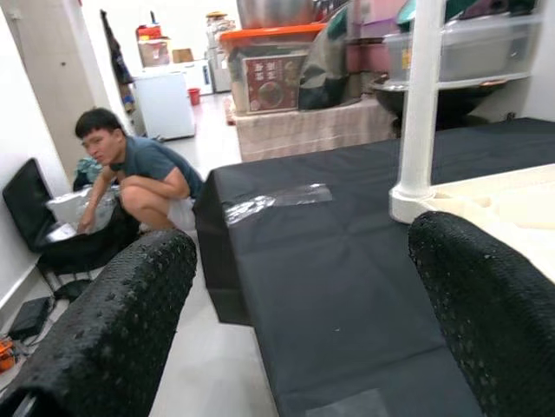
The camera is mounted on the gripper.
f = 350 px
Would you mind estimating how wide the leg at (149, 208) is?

around 13.7 cm

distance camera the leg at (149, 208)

around 146.8 cm

